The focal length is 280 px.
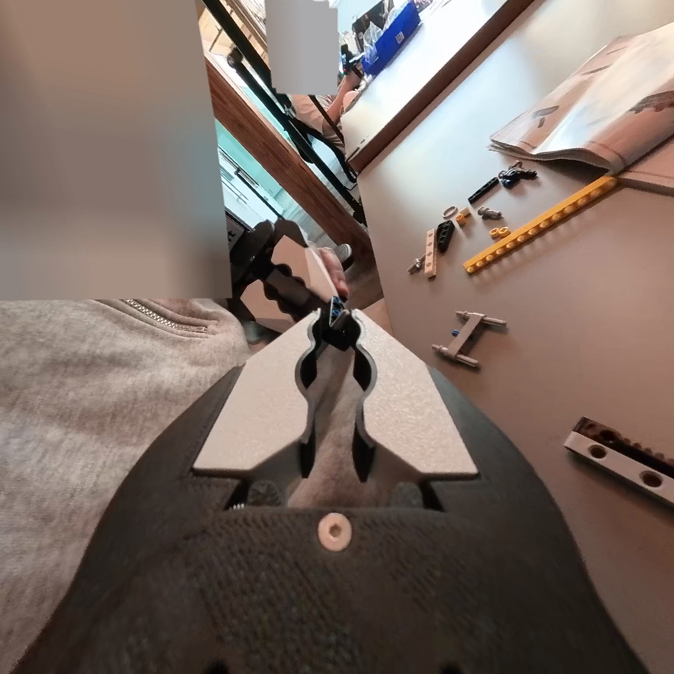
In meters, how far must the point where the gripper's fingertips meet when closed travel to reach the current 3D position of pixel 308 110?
2.048

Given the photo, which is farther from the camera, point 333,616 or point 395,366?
point 395,366

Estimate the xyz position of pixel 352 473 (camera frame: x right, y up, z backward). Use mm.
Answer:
(9, -81, -167)

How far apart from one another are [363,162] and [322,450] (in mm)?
723

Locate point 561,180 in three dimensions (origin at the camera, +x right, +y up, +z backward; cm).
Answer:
(17.8, 12.4, -22.4)

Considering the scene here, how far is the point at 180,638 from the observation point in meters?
0.039

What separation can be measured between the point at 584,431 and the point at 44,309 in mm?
302

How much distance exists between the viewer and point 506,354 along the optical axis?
0.578ft

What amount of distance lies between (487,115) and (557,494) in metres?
0.462

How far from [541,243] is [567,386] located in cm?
11.4

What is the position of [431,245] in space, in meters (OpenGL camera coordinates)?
(0.096, 0.092, -0.286)

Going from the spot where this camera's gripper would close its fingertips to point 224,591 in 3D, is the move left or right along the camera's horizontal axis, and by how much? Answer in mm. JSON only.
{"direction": "left", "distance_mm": 17}

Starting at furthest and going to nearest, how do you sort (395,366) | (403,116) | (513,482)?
(403,116), (395,366), (513,482)

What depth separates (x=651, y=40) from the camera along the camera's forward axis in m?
0.232

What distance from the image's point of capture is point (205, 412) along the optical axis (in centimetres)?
7.8

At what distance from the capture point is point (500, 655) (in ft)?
0.124

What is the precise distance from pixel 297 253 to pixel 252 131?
5.960 ft

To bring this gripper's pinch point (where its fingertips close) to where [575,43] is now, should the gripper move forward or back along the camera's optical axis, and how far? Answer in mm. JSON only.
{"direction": "forward", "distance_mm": 176}

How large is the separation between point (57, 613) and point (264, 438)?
0.041 metres

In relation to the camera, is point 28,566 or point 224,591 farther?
point 28,566

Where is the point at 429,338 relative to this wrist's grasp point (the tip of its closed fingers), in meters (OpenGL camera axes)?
(0.074, -0.016, -0.076)

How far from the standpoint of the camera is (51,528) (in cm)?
12.4

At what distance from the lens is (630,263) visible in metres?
0.155

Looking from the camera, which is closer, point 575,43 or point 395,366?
point 395,366

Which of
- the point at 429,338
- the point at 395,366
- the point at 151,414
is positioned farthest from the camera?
the point at 429,338

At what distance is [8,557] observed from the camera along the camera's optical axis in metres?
0.112

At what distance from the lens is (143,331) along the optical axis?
0.215 metres
